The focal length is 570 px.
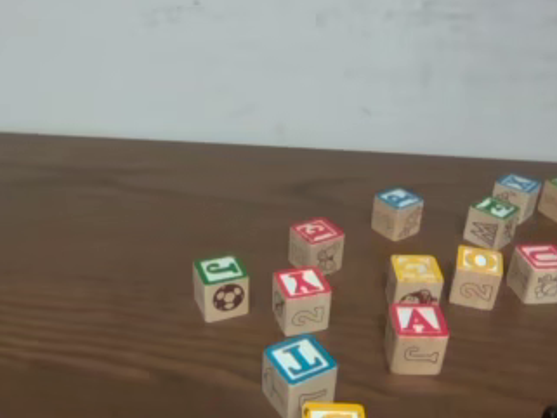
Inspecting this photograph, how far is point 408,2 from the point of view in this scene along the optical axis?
0.551 meters

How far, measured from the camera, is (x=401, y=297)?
0.367 m

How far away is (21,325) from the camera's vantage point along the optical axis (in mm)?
357

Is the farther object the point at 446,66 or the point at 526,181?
the point at 446,66

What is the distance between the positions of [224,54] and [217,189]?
152 millimetres

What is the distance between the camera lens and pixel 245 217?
0.487 metres

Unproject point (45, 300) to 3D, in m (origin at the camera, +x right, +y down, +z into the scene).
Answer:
(-0.160, 0.063, 0.379)

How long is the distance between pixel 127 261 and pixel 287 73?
10.81 inches

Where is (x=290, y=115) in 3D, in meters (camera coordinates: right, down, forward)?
(0.013, -0.100, 0.612)

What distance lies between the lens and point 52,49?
600 mm

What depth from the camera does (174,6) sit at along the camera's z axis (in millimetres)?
570

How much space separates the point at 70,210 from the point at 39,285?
0.109m

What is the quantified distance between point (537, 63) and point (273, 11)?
26.4 centimetres

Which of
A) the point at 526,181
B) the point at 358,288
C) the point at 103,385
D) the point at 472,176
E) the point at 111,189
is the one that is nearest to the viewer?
the point at 103,385

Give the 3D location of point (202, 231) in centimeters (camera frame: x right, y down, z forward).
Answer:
(-6.3, 1.9, 46.5)

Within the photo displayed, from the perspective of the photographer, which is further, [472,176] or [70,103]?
[70,103]

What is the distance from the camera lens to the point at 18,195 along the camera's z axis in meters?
0.514

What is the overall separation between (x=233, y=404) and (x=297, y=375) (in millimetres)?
46

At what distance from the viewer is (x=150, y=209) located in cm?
49.6

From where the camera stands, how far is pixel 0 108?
2.090 feet

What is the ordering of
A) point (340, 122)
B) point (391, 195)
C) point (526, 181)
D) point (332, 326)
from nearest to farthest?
point (332, 326), point (391, 195), point (526, 181), point (340, 122)

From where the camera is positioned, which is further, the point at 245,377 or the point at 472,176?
the point at 472,176

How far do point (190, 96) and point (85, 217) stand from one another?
0.196 m
